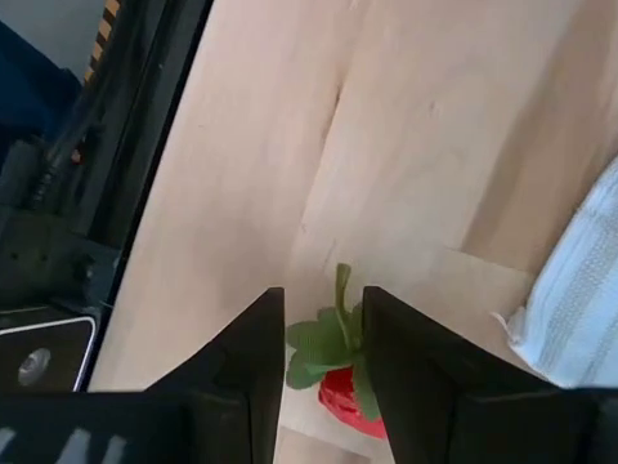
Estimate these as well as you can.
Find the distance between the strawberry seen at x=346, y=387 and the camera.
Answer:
111 mm.
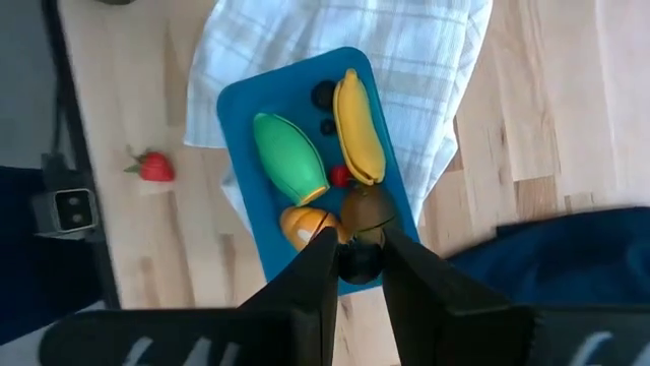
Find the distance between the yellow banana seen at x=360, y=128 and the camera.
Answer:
283 mm.
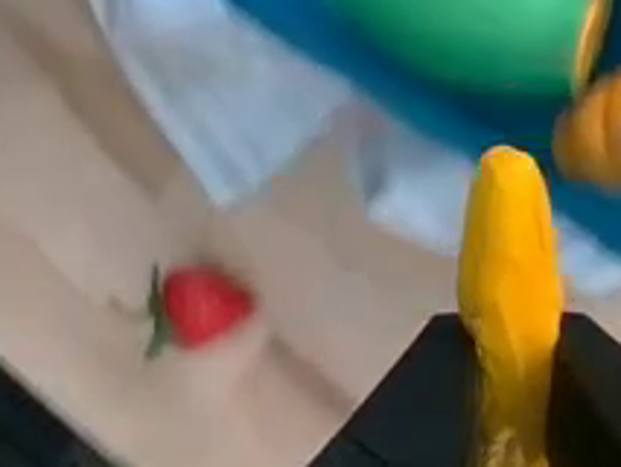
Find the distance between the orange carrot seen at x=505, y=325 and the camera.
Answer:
97 mm.
